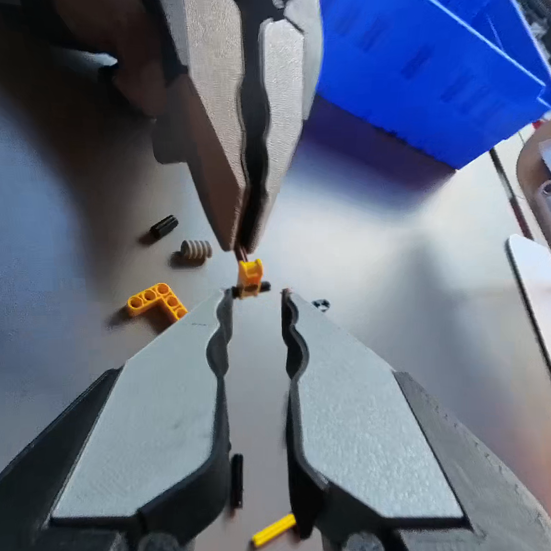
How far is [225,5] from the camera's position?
0.167 meters

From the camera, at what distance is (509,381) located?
0.316 m

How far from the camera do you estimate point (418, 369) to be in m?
0.270

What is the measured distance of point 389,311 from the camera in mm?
288

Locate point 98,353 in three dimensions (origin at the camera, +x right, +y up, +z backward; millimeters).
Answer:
(-80, -37, -172)

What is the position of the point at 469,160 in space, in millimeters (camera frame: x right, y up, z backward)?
(203, 114, -450)

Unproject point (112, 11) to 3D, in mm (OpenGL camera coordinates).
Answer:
(-77, 119, -202)

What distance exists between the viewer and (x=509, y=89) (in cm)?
37.7

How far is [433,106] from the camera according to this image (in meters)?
0.395

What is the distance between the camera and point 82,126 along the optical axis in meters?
0.235

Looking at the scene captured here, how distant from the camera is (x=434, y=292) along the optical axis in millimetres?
328

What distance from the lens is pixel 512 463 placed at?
0.268m
